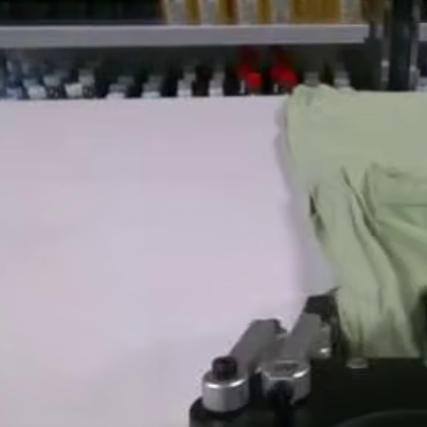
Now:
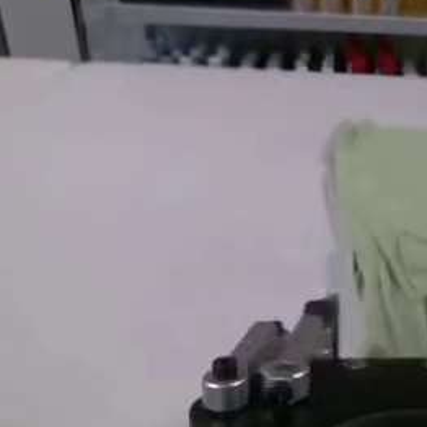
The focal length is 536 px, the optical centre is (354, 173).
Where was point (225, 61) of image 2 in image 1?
[89, 88]
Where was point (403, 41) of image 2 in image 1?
[302, 53]
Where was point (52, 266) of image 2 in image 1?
out of view
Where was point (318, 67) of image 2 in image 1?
[205, 89]
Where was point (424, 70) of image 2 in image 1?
[330, 84]
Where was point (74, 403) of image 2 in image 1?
out of view
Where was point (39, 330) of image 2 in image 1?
out of view
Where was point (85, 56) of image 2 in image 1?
out of view
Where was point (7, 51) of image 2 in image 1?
out of view
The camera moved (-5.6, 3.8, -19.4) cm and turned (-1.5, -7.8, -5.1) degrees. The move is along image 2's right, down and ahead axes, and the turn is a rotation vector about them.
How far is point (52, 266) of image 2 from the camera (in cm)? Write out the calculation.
Match in image 1: out of view, so can't triangulate
Depth by eye ≈ 36.1 cm
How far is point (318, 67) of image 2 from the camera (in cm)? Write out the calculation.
Match in image 1: (205, 89)
Lens distortion: small
With the camera's turn undone = (205, 89) rotated by (1.5, 7.8, 5.1) degrees = (289, 68)
Shift in x = 289 - 318 = -29 px
Pixels from centre = 289 - 354 = -65 px
Depth = (focal length · move right - pixels from centre · move ahead) / shift = (536 · (-5.6) - (-65) · (-19.4)) / (-29) = (-3001.6 - 1261) / (-29) = -4262.6 / (-29) = 147.0 cm
